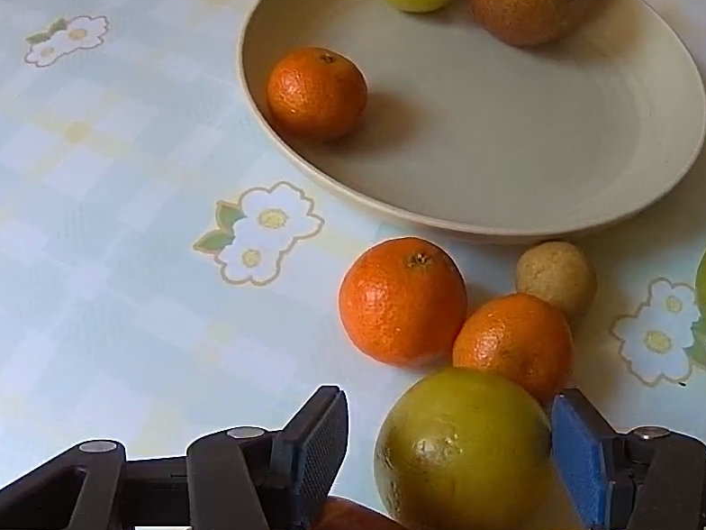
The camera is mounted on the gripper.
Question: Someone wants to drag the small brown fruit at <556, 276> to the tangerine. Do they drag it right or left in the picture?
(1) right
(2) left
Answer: (2) left

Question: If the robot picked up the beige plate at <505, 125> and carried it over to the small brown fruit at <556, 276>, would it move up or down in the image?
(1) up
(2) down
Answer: (2) down

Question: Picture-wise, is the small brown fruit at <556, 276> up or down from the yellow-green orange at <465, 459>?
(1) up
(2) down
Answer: (1) up

